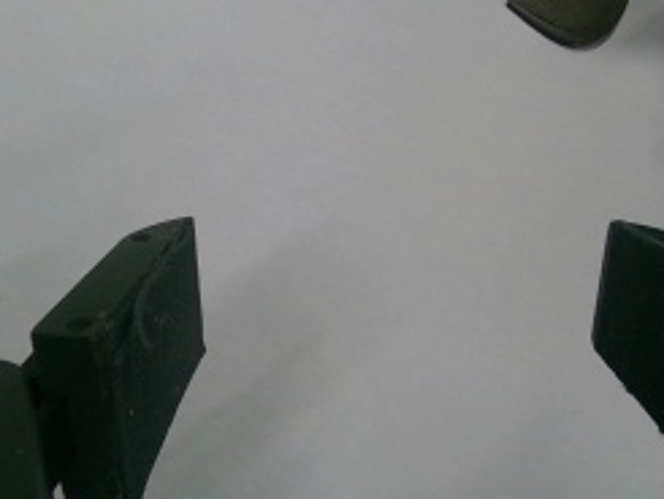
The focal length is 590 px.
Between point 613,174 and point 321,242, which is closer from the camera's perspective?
point 321,242

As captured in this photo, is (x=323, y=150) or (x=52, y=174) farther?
(x=323, y=150)

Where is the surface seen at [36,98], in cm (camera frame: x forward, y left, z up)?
(18.4, 9.2, 4.7)

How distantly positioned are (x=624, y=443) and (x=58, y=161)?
0.200 m

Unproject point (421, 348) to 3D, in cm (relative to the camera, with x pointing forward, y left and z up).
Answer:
(18.4, -2.8, -3.1)

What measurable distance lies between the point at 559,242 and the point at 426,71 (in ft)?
0.303

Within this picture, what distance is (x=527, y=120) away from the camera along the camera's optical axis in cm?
26.1

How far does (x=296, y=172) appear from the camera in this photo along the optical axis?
7.98 inches

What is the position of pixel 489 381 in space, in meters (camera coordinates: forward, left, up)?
(0.186, -0.050, -0.042)

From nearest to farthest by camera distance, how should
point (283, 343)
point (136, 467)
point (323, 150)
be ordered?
1. point (136, 467)
2. point (283, 343)
3. point (323, 150)

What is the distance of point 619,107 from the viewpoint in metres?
0.292

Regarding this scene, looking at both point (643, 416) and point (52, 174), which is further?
point (643, 416)

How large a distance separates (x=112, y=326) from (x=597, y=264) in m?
0.206

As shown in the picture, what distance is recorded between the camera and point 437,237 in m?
0.209

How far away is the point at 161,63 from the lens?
208mm

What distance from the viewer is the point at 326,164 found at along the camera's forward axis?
209 millimetres

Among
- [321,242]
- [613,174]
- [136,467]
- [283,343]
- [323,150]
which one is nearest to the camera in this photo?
[136,467]

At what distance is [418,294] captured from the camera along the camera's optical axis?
0.636 ft

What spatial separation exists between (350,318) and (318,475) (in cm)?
4.7

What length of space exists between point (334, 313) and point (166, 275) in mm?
96

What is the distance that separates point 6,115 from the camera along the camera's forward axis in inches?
6.97

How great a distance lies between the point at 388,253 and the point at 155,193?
7.7cm

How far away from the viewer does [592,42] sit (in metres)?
0.314
